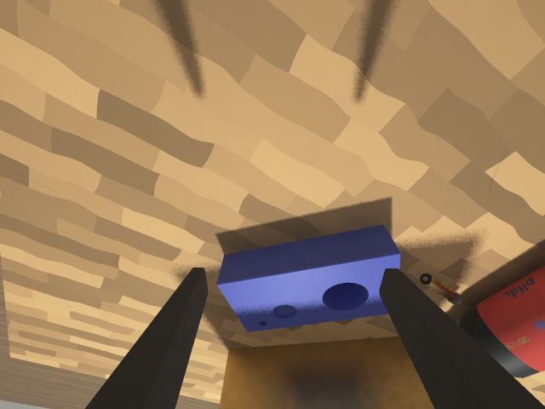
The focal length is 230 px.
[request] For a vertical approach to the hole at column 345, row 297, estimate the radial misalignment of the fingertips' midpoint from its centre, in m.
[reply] 0.083m
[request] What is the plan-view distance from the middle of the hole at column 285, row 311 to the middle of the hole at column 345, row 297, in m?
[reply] 0.048m
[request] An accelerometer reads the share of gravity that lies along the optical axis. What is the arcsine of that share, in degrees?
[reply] 56°
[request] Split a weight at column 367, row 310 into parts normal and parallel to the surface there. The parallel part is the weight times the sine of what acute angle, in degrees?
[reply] 0°
